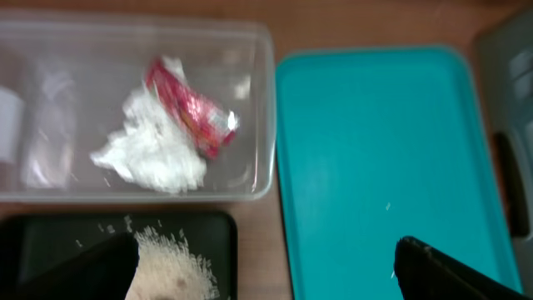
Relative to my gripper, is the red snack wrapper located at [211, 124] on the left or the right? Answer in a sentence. Compared with the jaws, the red snack wrapper is off to the left.
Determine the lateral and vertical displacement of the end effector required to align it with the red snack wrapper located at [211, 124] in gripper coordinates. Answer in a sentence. The sideways and vertical offset from the gripper's axis to the red snack wrapper located at [211, 124] is 7.2 cm left and 5.1 cm down.
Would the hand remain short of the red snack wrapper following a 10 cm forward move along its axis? Yes
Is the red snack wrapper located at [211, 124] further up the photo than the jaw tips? Yes.
